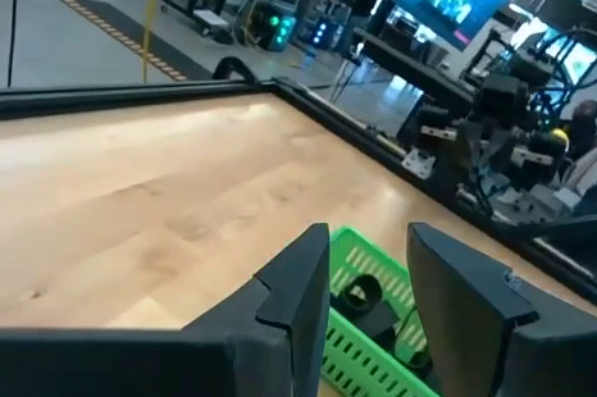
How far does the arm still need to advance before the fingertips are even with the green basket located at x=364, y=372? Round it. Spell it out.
four inches
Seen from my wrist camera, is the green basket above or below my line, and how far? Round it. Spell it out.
down six inches
